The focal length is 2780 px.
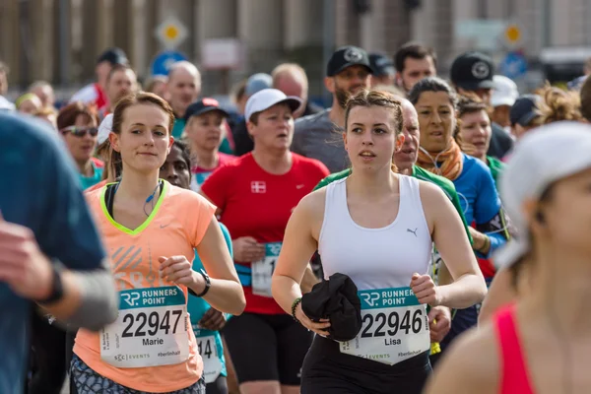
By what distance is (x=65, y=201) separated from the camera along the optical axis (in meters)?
6.47

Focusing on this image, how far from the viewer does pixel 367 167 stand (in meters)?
11.4

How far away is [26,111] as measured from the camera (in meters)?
24.7

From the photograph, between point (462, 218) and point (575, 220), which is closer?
point (575, 220)

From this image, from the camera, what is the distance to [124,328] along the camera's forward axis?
11.0 metres

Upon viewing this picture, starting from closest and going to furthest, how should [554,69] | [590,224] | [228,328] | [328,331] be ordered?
[590,224]
[328,331]
[228,328]
[554,69]

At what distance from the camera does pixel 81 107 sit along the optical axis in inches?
765

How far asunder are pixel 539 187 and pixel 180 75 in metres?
16.9

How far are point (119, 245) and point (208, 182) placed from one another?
15.1 ft

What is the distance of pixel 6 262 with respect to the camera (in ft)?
18.9

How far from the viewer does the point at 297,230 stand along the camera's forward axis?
11.2 meters

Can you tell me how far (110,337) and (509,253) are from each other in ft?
16.3

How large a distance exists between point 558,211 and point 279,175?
9.93 metres

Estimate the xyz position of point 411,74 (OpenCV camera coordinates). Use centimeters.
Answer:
(87, -93, 2098)

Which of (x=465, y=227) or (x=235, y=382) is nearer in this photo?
(x=465, y=227)

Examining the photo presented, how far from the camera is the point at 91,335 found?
11016 millimetres

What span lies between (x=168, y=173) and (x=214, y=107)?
5274 mm

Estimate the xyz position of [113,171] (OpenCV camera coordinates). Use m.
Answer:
(-0.85, -0.12, 13.08)

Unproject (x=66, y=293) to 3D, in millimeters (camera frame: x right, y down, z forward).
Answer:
(-505, 212, 6133)

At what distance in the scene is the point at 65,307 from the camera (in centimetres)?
623

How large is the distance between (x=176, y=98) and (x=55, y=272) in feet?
54.4

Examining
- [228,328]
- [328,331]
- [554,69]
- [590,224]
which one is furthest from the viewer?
[554,69]

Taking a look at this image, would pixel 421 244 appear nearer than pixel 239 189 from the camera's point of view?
Yes
